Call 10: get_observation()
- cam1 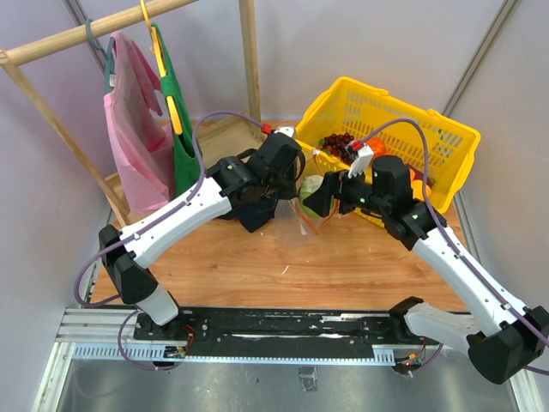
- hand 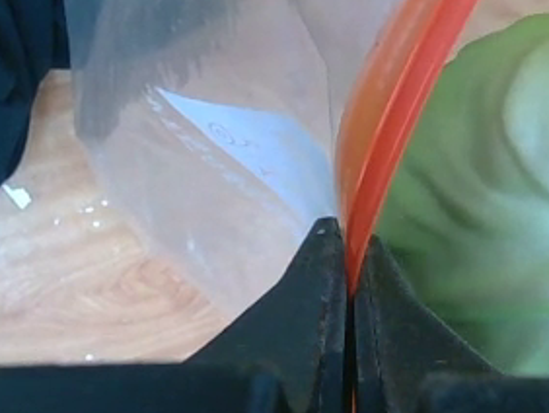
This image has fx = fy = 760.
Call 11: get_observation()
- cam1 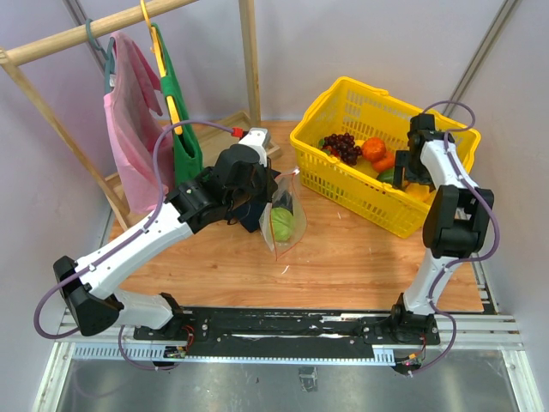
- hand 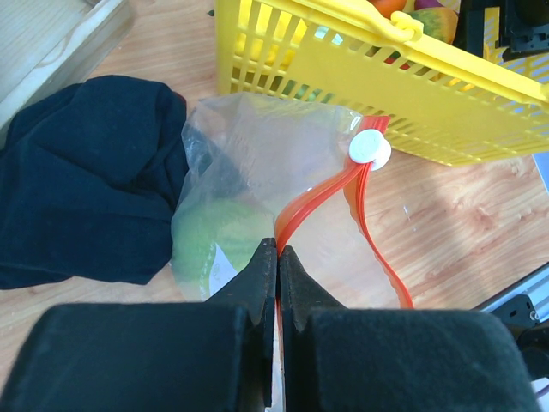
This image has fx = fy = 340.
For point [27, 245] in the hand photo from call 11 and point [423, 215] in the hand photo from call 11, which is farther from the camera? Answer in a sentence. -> Point [423, 215] in the hand photo from call 11 is further.
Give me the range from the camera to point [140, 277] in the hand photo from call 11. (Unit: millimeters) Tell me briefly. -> Maybe 346 millimeters.
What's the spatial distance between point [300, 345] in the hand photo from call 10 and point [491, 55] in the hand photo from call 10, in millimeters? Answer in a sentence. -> It comes to 75 millimeters.
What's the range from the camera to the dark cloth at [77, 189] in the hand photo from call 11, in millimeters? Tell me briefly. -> Close to 264 millimeters.
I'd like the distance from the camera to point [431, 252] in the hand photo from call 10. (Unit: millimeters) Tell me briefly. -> Depth: 132 millimeters.
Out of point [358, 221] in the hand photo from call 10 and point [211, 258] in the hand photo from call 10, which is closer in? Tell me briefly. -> Point [358, 221] in the hand photo from call 10.
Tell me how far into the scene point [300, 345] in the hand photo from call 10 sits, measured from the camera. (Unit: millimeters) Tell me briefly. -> Close to 90 millimeters.
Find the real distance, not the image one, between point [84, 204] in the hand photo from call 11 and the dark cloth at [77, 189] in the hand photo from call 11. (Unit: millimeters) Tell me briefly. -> Approximately 13 millimeters.
